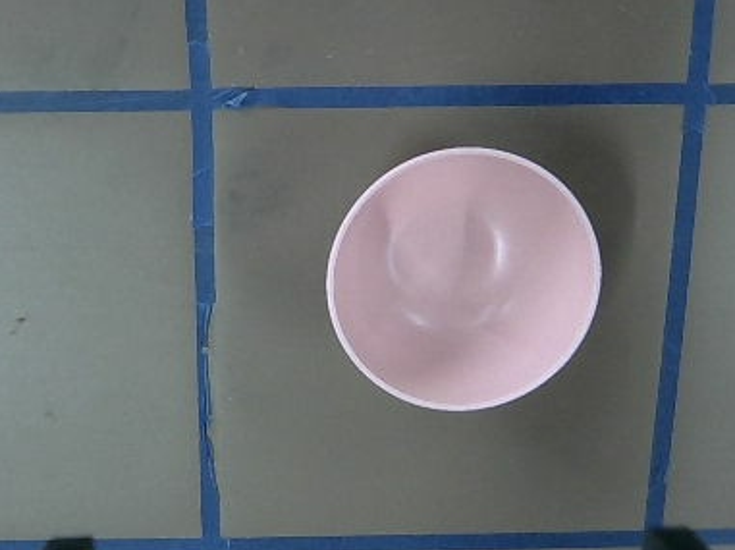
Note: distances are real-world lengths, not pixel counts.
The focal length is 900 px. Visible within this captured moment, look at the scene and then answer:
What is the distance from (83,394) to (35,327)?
0.042 metres

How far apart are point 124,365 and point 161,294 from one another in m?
0.042

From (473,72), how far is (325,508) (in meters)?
0.236

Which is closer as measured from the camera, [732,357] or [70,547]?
[70,547]

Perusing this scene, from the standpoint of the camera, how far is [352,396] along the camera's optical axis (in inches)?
18.18

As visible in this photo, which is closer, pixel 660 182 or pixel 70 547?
pixel 70 547

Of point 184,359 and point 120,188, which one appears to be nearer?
point 120,188

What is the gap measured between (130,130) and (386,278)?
0.141 meters

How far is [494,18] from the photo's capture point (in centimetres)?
41.4

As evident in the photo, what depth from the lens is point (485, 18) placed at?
41.3cm

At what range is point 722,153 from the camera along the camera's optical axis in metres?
0.442

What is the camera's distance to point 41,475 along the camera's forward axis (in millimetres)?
458

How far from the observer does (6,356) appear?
43.8cm

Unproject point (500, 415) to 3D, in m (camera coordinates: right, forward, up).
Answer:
(0.068, 0.472, -0.072)

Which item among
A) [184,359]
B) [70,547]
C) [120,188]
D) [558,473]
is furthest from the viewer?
[558,473]

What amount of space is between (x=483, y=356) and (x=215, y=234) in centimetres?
14.0

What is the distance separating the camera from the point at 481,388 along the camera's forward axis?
414mm

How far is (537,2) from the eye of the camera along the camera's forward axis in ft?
1.356

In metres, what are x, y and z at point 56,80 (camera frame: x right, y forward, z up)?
(-0.144, 0.402, 0.090)

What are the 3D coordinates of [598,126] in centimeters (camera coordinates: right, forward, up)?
(11.0, 43.3, 7.1)

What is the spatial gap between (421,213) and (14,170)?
0.195m

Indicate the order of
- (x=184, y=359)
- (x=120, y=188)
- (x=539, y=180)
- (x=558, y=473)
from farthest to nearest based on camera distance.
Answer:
1. (x=558, y=473)
2. (x=184, y=359)
3. (x=120, y=188)
4. (x=539, y=180)

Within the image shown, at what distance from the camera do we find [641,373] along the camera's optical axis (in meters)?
0.472
